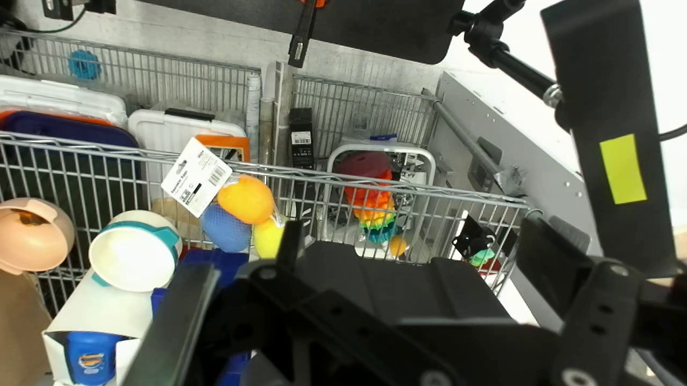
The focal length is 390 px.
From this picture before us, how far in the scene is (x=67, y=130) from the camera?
91.8 centimetres

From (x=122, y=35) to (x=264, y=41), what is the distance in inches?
16.14

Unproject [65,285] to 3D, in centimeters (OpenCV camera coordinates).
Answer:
(-49.0, 16.4, 69.9)

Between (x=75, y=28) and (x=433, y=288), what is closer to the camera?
(x=433, y=288)

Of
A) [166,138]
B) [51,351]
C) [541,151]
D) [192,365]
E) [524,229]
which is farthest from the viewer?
[166,138]

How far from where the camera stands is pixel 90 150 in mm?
573

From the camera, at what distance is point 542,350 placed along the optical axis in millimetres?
83

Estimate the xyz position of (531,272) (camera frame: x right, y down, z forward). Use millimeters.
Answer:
(73, 31, 152)

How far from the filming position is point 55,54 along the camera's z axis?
1134mm

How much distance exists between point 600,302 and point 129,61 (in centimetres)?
131.5

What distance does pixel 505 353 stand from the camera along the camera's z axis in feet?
0.282

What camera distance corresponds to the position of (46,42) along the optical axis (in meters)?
1.120

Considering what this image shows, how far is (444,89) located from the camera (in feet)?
3.787

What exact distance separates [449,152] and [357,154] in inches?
9.92

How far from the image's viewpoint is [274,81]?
3.528 feet

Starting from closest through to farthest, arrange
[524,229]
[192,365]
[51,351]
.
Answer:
[192,365], [524,229], [51,351]

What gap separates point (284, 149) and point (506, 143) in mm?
612

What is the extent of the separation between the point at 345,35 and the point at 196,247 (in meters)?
0.431

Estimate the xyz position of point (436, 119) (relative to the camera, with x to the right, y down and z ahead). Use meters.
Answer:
(0.284, -0.223, 1.195)

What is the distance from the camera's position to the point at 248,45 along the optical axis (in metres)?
1.180

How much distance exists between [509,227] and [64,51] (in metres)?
1.268

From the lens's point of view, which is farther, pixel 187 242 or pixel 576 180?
pixel 187 242

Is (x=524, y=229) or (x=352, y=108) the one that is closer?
(x=524, y=229)
